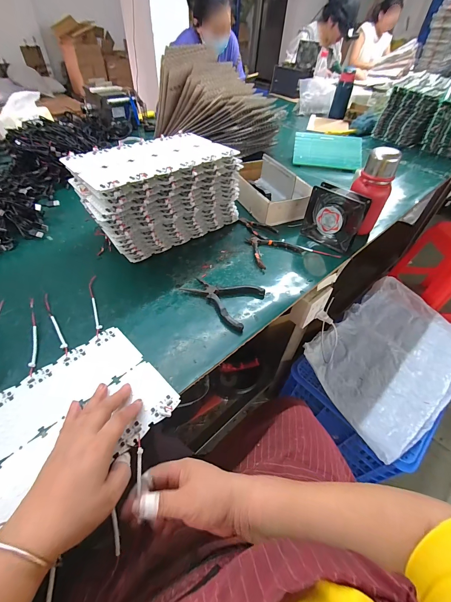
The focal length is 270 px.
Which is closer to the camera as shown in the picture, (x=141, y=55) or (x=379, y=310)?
(x=379, y=310)

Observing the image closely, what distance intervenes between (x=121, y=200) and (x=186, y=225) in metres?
0.168

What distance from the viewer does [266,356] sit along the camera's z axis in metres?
1.001

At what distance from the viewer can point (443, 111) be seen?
1045 mm

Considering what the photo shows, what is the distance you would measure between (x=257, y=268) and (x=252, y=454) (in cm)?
35.6

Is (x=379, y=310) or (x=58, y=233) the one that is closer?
(x=58, y=233)

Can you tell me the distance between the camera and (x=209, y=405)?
3.409ft

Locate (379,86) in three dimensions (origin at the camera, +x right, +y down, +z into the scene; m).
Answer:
(1.155, -1.604, 1.999)

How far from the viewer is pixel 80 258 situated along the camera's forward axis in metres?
0.567

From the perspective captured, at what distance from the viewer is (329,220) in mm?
594

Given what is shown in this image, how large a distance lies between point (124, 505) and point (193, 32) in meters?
1.804

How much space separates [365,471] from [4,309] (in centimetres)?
101.8

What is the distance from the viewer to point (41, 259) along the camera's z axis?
56.5cm

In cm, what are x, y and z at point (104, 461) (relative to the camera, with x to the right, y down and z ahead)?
(-12.2, 16.3, 27.1)

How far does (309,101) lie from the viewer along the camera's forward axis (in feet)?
4.591

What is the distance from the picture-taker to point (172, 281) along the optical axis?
530 millimetres

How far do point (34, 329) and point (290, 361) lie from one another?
0.711m

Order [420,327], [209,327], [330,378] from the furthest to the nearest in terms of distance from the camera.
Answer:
[420,327] → [330,378] → [209,327]

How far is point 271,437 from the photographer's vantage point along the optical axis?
1.610ft

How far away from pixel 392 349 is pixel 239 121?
2.963ft

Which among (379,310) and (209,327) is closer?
(209,327)

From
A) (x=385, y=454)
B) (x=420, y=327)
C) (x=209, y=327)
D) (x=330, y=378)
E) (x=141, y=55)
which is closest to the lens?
(x=209, y=327)

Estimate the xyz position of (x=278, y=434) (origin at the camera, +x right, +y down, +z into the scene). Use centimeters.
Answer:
(9.7, 24.5, 49.2)
